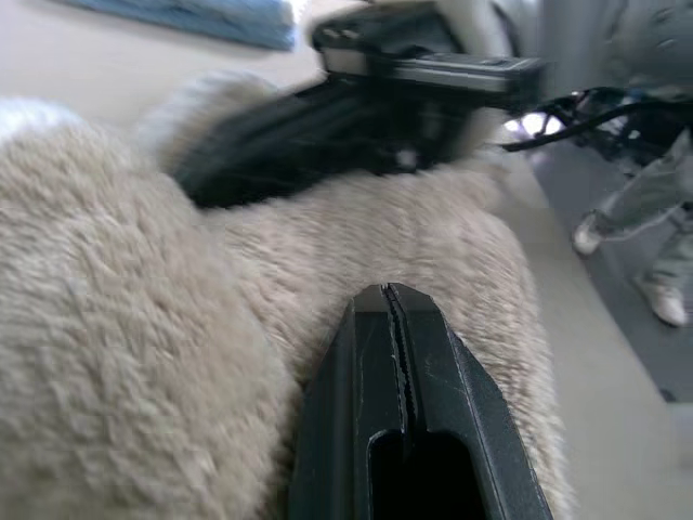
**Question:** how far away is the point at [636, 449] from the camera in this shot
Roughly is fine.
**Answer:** It's roughly 11 cm from the lens.

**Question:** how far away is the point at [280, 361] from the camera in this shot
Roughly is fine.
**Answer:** It's roughly 7 cm from the lens.

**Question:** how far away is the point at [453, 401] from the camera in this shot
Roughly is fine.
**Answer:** It's roughly 6 cm from the lens.

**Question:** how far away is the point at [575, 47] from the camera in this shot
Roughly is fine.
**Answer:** It's roughly 16 cm from the lens.

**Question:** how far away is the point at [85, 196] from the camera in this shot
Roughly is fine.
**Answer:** It's roughly 6 cm from the lens.

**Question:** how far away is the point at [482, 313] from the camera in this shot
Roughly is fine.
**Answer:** It's roughly 9 cm from the lens.

